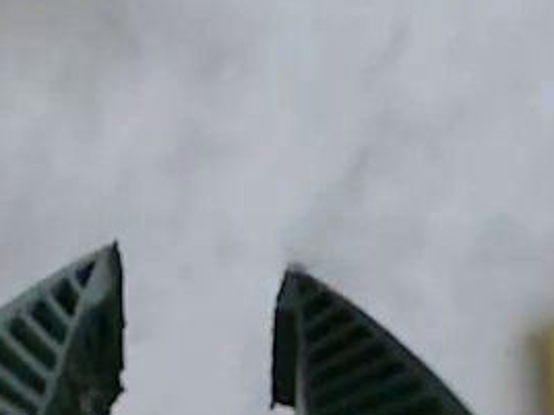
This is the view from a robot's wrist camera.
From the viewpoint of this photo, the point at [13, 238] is 16.9 cm away.
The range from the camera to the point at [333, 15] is 16.9 cm.
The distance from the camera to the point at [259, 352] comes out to 18.1 cm.
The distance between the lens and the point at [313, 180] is 17.5 cm.
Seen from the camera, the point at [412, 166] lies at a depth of 17.8 cm.
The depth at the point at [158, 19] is 16.4 cm.
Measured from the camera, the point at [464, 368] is 18.8 cm away.
